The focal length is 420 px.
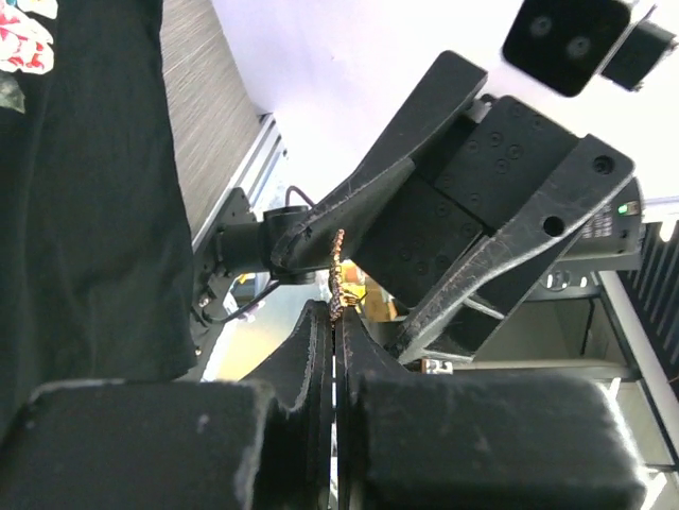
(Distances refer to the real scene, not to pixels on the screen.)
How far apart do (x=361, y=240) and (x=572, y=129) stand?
2.007 feet

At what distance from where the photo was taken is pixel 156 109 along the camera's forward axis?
0.42 m

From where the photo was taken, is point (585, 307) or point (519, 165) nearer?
point (519, 165)

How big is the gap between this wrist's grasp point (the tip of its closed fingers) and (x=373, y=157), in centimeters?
5.8

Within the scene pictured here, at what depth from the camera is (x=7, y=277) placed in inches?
10.46

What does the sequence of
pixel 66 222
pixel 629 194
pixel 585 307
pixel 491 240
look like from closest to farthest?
pixel 491 240 < pixel 629 194 < pixel 66 222 < pixel 585 307

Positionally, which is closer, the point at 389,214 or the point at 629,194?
the point at 389,214

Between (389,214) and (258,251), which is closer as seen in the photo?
(389,214)

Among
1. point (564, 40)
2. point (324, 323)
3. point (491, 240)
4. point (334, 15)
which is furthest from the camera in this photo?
point (334, 15)

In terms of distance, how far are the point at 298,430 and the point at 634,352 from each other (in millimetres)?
4572

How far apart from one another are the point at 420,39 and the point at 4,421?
2.084 feet

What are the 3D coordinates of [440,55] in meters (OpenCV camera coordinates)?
(0.043, -0.087, 0.179)

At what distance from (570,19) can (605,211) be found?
108 millimetres

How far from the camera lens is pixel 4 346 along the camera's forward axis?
0.26 meters

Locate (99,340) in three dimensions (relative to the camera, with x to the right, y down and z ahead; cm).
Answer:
(-19.4, 6.7, 33.1)

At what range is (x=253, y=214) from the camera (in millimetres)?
602

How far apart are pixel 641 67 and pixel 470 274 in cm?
12.5

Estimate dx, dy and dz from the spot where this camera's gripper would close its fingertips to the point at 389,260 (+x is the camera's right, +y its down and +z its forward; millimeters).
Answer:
(26, -17, 47)

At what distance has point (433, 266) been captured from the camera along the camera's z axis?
7.48 inches

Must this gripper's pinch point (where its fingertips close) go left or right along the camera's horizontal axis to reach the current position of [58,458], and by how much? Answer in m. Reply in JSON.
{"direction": "left", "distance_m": 0.017}

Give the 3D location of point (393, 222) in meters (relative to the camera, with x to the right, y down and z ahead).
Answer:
(0.024, -0.016, 0.195)

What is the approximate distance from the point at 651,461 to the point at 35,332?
4598mm

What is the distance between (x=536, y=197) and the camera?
156mm

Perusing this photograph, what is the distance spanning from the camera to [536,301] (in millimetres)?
4276

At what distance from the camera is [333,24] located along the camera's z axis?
602 millimetres

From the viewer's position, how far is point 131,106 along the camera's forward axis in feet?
1.29

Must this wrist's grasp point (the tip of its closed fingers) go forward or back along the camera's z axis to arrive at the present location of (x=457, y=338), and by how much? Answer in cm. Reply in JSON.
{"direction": "forward", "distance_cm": 2.8}
